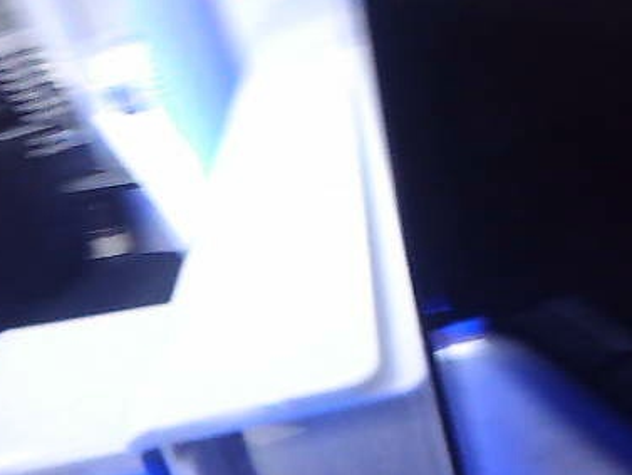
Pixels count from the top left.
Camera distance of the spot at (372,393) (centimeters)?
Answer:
8.9 centimeters, roughly.
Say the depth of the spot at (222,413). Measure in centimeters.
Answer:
About 8.9 centimeters from the camera.
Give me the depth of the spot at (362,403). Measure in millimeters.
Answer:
Approximately 89 millimeters.
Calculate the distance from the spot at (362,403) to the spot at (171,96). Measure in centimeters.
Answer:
The distance is about 48.6 centimeters.
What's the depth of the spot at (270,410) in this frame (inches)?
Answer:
Approximately 3.5 inches.
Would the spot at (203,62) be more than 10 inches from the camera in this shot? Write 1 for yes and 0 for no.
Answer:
1
